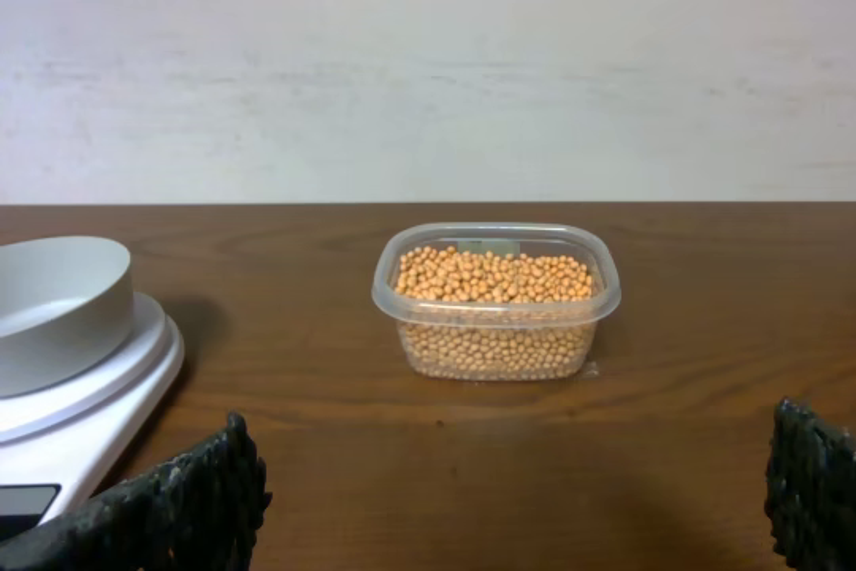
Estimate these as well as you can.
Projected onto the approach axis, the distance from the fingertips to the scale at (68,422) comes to 15 centimeters.
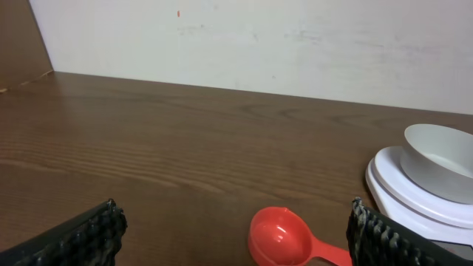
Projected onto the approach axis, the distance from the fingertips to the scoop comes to 10 centimeters.
